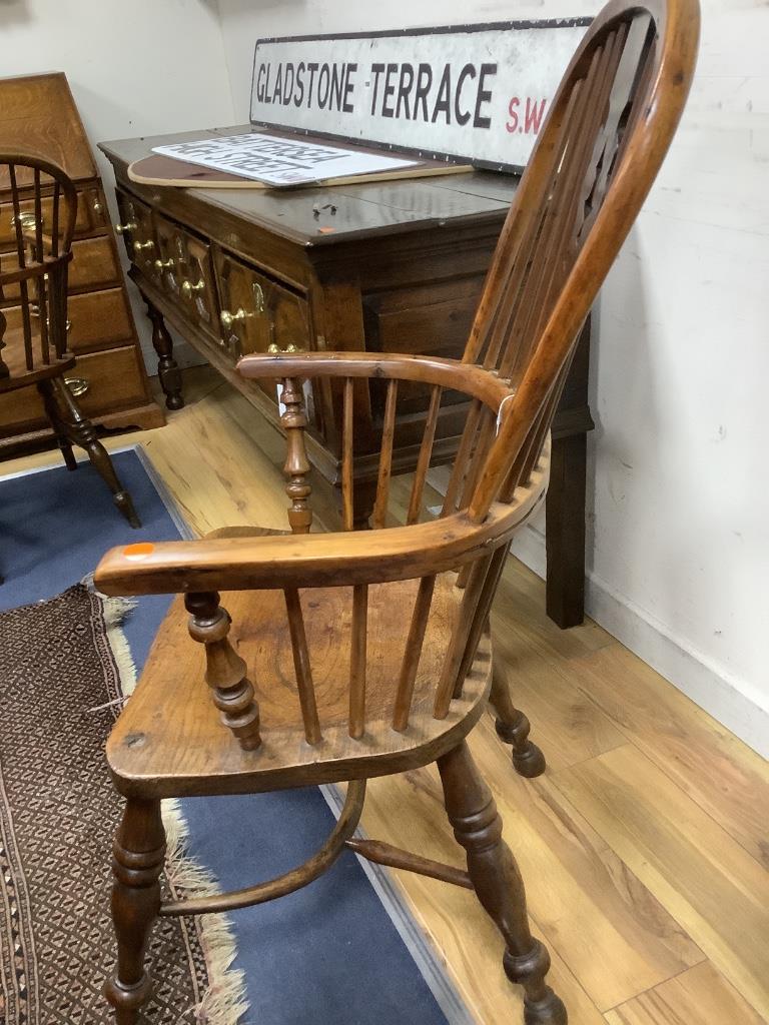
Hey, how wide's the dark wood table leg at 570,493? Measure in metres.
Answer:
About 0.060 metres
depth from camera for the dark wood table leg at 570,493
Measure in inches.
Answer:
About 89.0 inches
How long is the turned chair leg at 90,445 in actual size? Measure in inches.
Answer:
About 15.5 inches
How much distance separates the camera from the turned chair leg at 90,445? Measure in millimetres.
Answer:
About 2993 millimetres
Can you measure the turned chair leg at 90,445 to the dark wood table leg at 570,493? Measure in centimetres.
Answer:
About 125.6 centimetres
